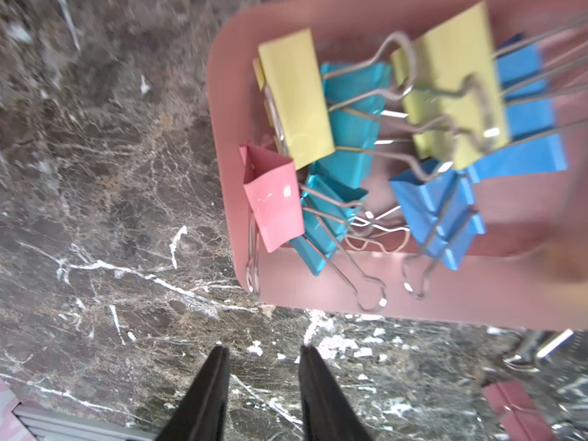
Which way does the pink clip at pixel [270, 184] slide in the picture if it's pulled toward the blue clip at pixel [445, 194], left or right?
right

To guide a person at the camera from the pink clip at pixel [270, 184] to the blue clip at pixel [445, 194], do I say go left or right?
right

